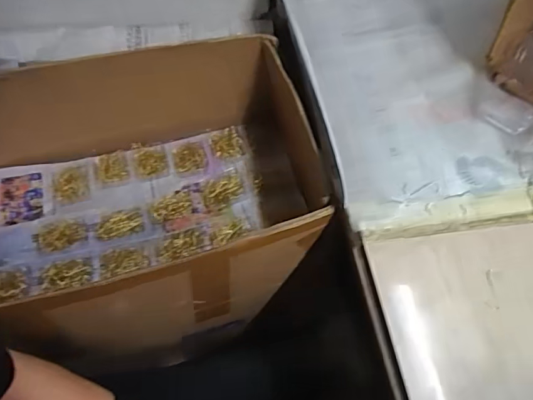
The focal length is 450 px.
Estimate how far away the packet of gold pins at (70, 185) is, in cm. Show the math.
Endpoints: (71, 165), (71, 204)
Physical size ~ 6.4 cm
Size in pixels = 204 - 165 = 39 px
Depth = focal length * physical size / size in pixels = 450 * 6.4 / 39 = 73.8 cm
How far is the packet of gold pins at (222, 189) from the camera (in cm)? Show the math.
Endpoints: (202, 201), (244, 184)
Physical size ~ 7.4 cm
Size in pixels = sqrt((244 - 202)**2 + (201 - 184)**2) = 45 px
Depth = focal length * physical size / size in pixels = 450 * 7.4 / 45 = 74.0 cm
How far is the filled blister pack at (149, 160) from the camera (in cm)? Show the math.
Endpoints: (131, 162), (168, 162)
Physical size ~ 6.2 cm
Size in pixels = 168 - 131 = 37 px
Depth = focal length * physical size / size in pixels = 450 * 6.2 / 37 = 75.4 cm
